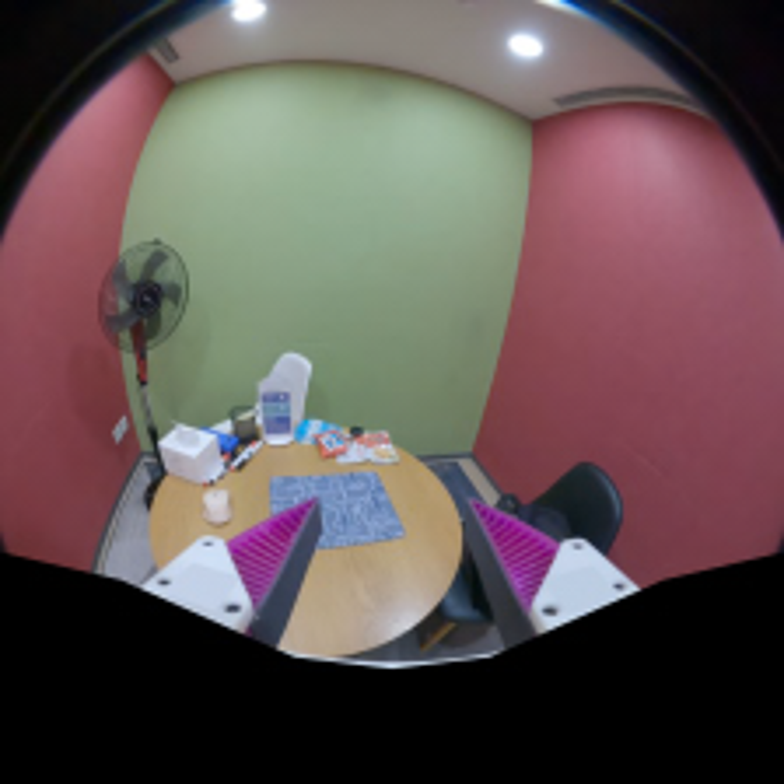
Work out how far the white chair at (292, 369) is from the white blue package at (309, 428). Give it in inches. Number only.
17.8
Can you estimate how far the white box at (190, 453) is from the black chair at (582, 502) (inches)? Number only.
47.3
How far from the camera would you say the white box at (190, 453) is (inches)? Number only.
25.1
